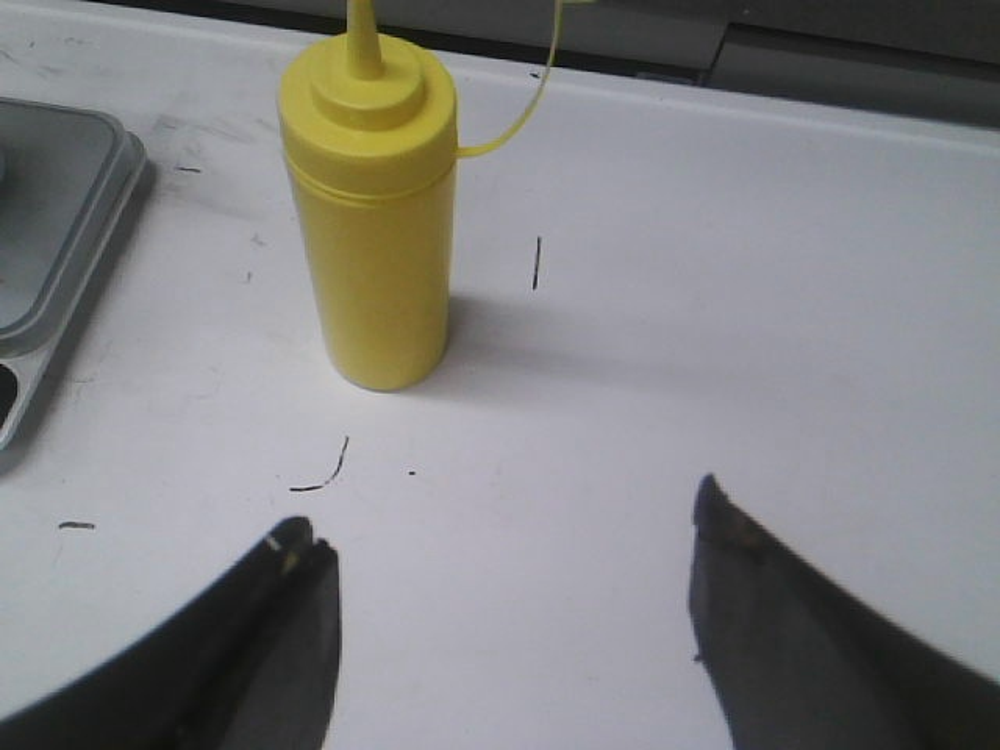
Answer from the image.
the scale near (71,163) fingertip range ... 14.8 inches
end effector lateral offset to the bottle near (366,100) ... left: 1.8 inches
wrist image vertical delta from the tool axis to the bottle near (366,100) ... up: 2.4 inches
